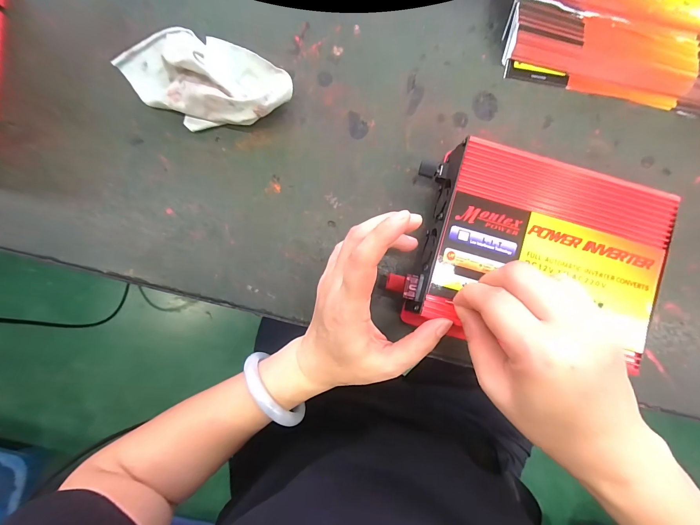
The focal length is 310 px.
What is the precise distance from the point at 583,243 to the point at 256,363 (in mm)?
286

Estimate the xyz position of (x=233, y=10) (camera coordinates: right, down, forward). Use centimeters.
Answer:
(-11.1, -24.1, 29.8)

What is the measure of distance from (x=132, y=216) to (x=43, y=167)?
10.1 centimetres

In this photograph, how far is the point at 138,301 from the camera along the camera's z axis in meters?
0.954

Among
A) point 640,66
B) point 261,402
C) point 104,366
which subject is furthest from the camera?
point 104,366

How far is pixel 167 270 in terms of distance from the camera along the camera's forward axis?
296mm

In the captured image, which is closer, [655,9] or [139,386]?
[655,9]

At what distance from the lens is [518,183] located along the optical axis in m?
0.235

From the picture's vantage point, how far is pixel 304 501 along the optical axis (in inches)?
7.97

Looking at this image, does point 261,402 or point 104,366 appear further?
point 104,366

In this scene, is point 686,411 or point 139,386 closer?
point 686,411

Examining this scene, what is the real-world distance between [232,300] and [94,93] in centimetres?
23.1

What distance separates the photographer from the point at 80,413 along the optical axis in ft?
3.063

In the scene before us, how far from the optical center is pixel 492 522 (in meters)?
0.212

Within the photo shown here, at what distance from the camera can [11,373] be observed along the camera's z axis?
951mm

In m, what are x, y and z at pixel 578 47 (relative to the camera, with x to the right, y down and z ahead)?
(0.207, -0.195, 0.282)

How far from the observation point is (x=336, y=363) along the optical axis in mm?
240

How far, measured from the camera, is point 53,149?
29.8cm

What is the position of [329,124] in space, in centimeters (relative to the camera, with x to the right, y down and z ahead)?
(-1.9, -13.3, 30.1)

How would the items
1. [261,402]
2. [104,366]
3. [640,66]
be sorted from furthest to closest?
1. [104,366]
2. [640,66]
3. [261,402]

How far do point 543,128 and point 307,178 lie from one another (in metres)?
0.235

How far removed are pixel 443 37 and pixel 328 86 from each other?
4.77 inches

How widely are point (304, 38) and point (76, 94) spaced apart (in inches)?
8.65
